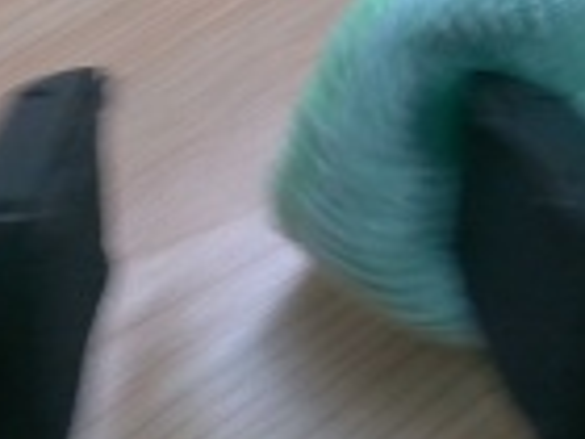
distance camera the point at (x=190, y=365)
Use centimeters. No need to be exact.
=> about 14cm
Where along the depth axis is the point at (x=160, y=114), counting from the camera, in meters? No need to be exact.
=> about 0.15m
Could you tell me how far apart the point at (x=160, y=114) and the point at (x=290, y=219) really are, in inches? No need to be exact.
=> about 2in
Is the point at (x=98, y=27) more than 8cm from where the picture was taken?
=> yes
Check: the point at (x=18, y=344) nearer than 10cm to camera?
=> yes
